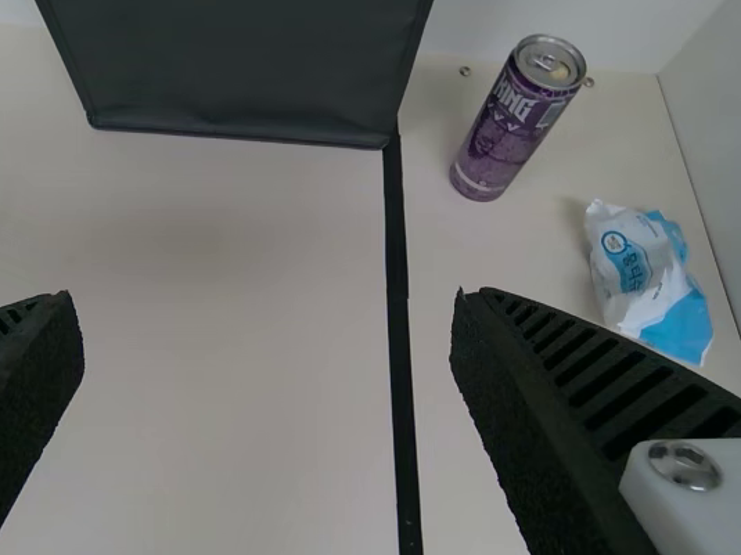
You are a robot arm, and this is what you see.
How much is the width of the purple can?
Answer: Approximately 0.054 metres.
The purple can — how long is it?
Answer: Approximately 0.154 metres.
What's the spatial distance between the blue-white package near [651, 280] and the purple can near [518, 118]?
Answer: Approximately 0.171 metres.
